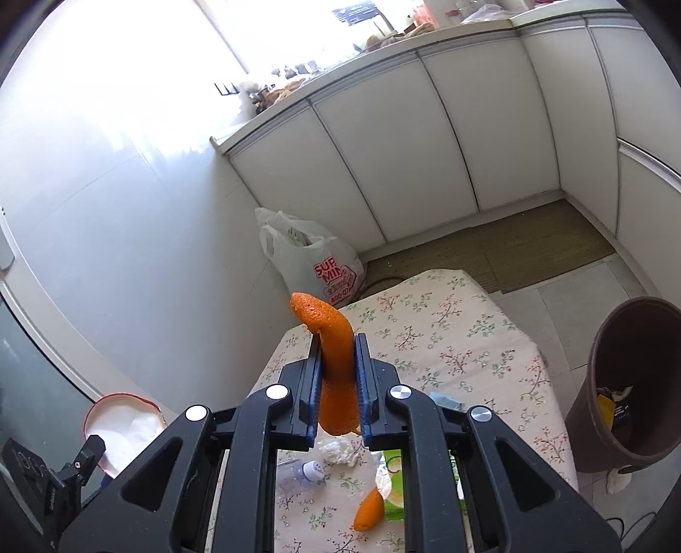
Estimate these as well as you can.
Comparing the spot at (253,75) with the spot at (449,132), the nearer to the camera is the spot at (449,132).
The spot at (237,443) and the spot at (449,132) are 966 mm apart.
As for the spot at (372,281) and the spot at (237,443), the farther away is the spot at (372,281).
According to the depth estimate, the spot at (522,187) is 811 mm from the camera.
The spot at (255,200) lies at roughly 1026 mm from the camera.
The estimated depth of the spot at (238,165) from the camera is 934 mm.
